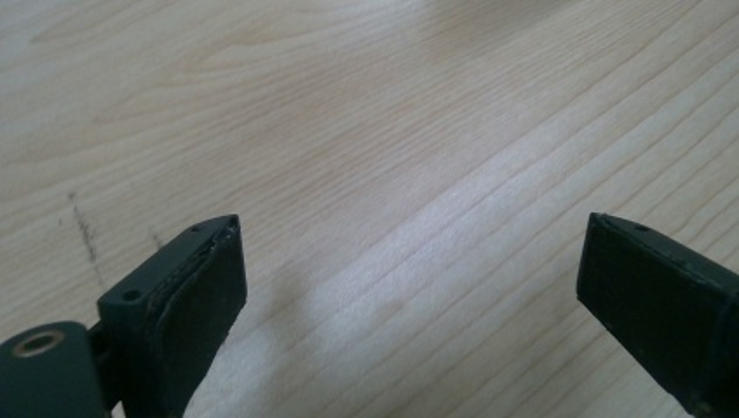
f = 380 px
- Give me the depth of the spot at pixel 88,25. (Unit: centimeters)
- It's 16.5 cm away.
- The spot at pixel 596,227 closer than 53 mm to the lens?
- Nope.
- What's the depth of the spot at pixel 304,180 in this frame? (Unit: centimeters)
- The camera is 13.4 cm from the spot at pixel 304,180.
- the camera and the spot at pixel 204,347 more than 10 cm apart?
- Nope.
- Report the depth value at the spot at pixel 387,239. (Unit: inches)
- 4.9 in or so.
